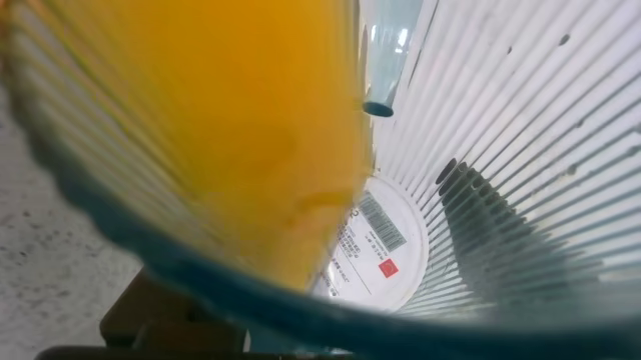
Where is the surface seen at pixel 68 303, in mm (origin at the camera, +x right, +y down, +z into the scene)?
(-132, 63, 170)

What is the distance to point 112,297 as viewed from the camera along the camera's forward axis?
193mm

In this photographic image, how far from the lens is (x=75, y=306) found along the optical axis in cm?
17.4

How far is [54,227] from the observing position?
152 mm

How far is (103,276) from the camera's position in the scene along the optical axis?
0.183m

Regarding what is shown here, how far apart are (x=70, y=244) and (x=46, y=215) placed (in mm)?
21

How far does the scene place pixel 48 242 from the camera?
152 millimetres

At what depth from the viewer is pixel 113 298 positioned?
19.4 centimetres

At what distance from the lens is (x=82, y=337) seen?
18.4 centimetres

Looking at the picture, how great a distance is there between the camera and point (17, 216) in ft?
0.451

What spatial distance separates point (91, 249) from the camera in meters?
0.171

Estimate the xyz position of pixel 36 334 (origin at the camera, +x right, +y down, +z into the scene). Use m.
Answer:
(-0.141, 0.076, 0.162)

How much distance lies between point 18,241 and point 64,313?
0.053 meters

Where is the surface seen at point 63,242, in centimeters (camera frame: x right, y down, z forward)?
(-12.5, 2.9, 15.7)
